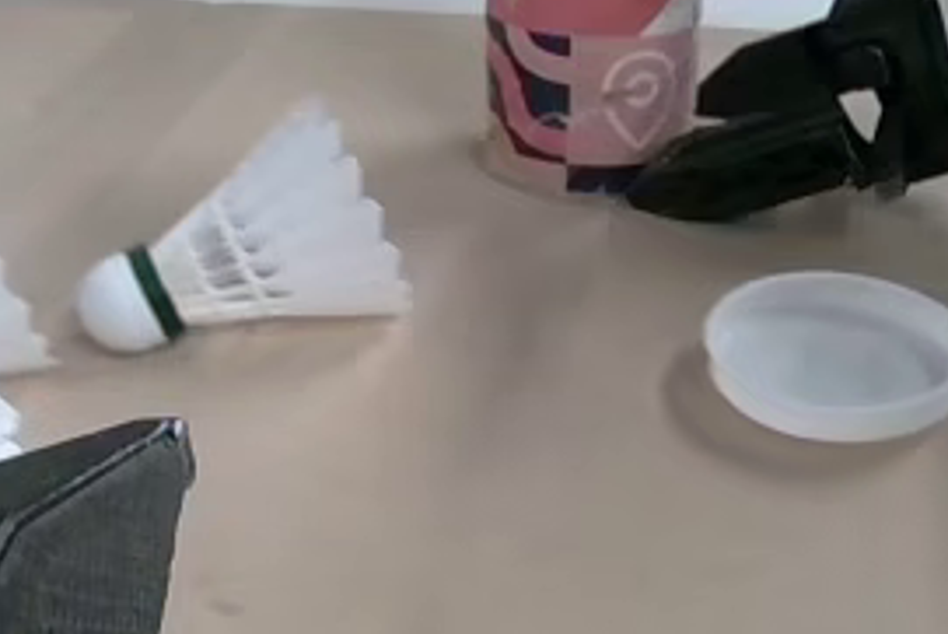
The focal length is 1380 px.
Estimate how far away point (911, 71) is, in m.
0.41
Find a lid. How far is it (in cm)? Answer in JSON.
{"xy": [827, 355], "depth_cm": 35.7}
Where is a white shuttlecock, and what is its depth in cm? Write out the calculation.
Pixel: (288, 239)
Edge pixels: (100, 340), (367, 201)
Size in pixels = √((367 - 100)² + (340 - 201)²) = 301 px
Actual size ≈ 8.0 cm
Depth = focal length × actual size / size in pixels = 1380 × 8.0 / 301 = 36.7 cm
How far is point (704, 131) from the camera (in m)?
0.44
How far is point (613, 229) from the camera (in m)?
0.42
